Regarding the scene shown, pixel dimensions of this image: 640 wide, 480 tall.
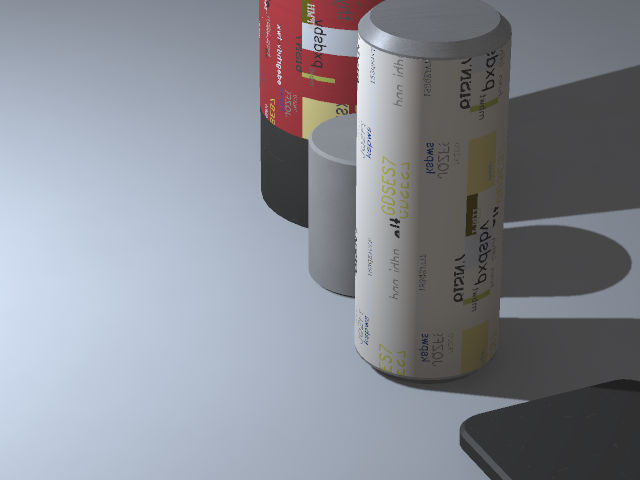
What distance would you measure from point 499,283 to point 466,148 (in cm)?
6.6

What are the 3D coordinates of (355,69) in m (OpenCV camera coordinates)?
(0.014, -0.067, 0.917)

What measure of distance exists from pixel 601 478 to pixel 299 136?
0.225 m

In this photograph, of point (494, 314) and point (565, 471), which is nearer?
point (565, 471)

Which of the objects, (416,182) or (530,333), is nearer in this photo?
(416,182)

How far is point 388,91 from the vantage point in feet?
2.616

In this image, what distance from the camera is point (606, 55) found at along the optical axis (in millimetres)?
1117

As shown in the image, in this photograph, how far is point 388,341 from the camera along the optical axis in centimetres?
84.2

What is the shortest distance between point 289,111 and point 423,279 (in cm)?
14.1

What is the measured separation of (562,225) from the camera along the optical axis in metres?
0.961

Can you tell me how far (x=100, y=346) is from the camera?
0.873m

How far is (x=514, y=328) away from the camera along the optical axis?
886 mm

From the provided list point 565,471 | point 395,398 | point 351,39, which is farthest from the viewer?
point 351,39

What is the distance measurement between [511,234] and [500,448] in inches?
6.85

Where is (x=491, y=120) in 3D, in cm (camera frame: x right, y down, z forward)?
(5.9, -4.1, 80.6)

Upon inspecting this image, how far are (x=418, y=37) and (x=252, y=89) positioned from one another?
297 mm

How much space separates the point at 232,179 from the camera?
998 mm

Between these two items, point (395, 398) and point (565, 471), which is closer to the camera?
point (565, 471)

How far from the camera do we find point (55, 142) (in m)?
1.030

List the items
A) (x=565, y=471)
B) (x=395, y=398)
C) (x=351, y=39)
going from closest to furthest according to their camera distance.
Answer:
(x=565, y=471)
(x=395, y=398)
(x=351, y=39)

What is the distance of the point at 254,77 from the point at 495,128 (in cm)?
30.1

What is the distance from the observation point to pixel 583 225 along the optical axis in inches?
37.82

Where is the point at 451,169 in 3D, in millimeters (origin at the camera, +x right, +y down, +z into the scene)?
(45, -24, 806)
